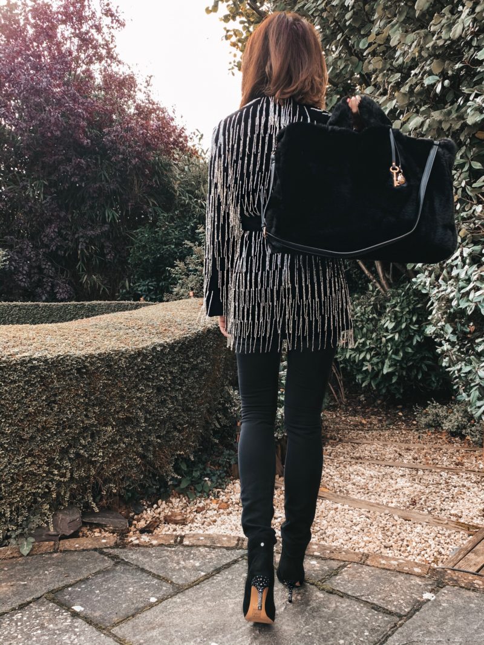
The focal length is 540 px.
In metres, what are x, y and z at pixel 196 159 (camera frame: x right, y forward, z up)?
(-0.75, 8.98, 2.72)

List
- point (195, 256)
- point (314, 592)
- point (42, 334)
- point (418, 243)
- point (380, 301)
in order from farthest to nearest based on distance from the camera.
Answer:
point (195, 256) > point (380, 301) > point (42, 334) > point (314, 592) > point (418, 243)

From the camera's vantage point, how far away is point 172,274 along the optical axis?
7125 millimetres

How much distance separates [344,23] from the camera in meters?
3.83

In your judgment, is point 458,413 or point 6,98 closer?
point 458,413

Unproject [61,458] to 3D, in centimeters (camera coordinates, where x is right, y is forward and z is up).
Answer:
(-76, 226, -57)

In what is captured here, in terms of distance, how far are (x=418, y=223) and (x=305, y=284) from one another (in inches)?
13.9

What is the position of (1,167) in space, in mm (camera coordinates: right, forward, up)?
(-3762, 8422, 2432)

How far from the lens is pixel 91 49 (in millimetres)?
9617

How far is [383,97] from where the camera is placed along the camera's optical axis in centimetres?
339

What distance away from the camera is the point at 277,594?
1.72m

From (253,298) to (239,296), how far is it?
5 cm

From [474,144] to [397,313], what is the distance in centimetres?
165

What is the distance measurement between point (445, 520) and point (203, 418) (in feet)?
4.45

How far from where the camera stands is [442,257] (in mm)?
1480

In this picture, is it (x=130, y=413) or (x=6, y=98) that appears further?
(x=6, y=98)

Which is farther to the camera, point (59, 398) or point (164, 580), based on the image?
point (59, 398)

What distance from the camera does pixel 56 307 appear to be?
6914 millimetres

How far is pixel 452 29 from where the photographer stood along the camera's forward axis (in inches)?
108

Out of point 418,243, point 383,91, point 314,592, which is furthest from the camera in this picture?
point 383,91

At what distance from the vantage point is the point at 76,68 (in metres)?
9.01

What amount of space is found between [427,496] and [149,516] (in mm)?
1502

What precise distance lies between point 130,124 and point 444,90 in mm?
6177
